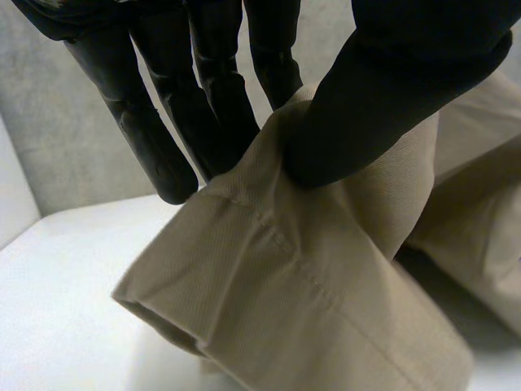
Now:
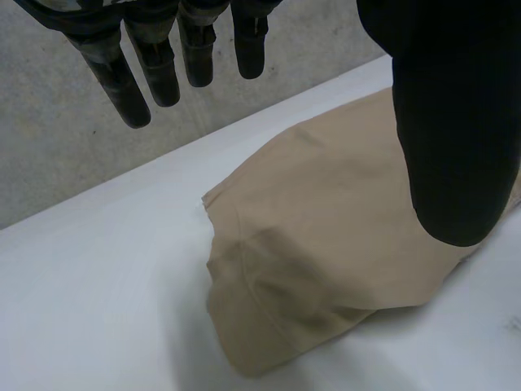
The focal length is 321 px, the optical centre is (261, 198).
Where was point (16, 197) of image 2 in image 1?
[117, 180]
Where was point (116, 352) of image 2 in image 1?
[178, 372]
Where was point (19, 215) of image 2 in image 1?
[114, 196]
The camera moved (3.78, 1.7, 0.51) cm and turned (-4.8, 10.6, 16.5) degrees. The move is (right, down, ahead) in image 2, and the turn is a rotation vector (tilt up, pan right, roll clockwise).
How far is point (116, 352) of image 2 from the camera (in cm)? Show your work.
Match in image 1: (178, 372)
Lens distortion: small
Without the rotation = (178, 372) rotated by (4.8, -10.6, -16.5) degrees = (168, 371)
Parallax in x = 168 - 116 = 52 px
Pixels from centre = 168 - 261 = -93 px
Depth = (focal length * move right - pixels from centre * move ahead) / parallax = (321 * 3.78 - (-93) * 0.51) / 52 = (1213.38 - (-47.43)) / 52 = 1260.81 / 52 = 24.2 cm
